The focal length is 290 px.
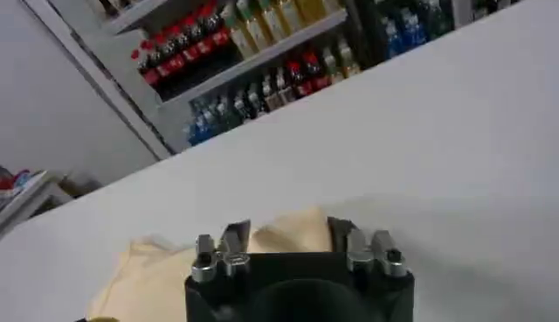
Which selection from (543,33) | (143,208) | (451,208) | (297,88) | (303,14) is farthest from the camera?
(297,88)

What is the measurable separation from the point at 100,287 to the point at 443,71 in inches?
19.18

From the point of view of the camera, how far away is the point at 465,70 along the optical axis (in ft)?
1.07

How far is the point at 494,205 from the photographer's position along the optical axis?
197 millimetres

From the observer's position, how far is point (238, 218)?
0.32 metres

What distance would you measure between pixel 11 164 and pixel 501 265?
3.16 meters

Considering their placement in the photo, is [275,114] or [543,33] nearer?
[543,33]

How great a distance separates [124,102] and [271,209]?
2.02 m

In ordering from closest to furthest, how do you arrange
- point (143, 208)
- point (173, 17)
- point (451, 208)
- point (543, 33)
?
point (451, 208)
point (543, 33)
point (143, 208)
point (173, 17)

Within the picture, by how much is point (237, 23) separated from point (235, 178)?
0.93m

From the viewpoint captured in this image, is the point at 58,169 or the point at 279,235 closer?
the point at 279,235

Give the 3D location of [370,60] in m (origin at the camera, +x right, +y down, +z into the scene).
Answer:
(0.326, -0.392, 1.071)

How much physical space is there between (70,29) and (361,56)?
109.2 centimetres

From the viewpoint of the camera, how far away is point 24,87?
192.3 cm

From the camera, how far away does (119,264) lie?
361 millimetres

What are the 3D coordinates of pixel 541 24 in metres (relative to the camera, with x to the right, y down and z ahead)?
(0.292, -0.161, 0.324)

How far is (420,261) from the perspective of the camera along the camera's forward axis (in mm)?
192

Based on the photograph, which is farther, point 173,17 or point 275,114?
point 173,17

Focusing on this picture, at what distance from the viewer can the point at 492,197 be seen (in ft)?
0.66

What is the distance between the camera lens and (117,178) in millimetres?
2362

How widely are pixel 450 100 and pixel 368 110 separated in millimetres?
90

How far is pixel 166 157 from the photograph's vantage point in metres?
2.19

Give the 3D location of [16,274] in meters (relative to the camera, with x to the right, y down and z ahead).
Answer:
(-0.456, 0.183, 0.490)
